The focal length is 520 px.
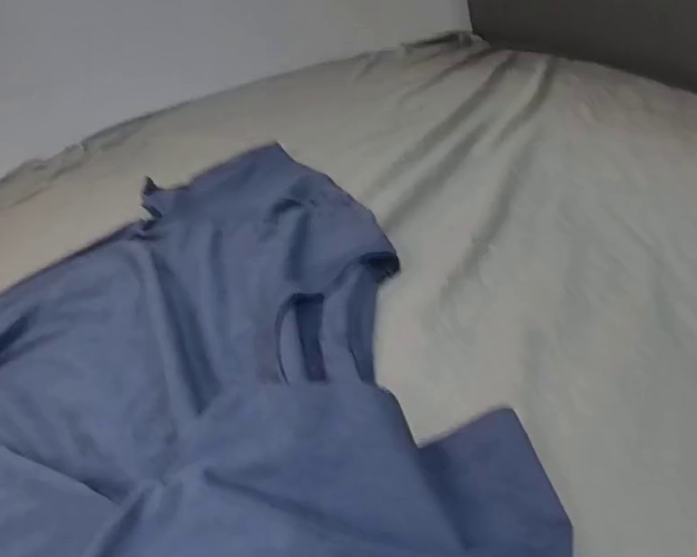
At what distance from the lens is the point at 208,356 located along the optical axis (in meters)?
0.32

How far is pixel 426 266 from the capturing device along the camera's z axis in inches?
13.94

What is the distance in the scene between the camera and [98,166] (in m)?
0.93

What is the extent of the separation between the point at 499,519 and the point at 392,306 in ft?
0.53

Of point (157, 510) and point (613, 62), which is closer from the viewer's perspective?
point (157, 510)

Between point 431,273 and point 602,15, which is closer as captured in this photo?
point 431,273

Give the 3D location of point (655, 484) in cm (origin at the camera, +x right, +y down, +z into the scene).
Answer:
(13.3, 8.0, 18.2)

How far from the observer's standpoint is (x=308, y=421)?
22.1 centimetres

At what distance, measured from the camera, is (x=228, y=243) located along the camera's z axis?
1.459 ft

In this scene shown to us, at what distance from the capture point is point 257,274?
37.9cm

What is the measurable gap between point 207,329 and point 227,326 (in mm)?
15

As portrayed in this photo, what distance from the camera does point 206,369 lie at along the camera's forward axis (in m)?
0.30

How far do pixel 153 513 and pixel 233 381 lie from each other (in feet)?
0.33

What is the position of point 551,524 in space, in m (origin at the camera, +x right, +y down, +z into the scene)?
(0.081, 0.093, 0.175)

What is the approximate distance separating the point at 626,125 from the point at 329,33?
0.97m

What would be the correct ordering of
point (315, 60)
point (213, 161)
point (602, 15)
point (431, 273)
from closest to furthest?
point (431, 273) → point (213, 161) → point (602, 15) → point (315, 60)

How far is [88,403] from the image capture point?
30.0cm

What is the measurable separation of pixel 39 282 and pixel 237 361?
33.8 cm

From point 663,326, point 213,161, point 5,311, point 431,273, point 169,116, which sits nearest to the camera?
point 663,326

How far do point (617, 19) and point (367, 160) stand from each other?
63.1 cm

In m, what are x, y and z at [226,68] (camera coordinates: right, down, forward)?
(-0.313, -0.572, 1.305)

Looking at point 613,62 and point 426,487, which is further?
point 613,62

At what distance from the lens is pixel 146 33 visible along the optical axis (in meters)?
1.21
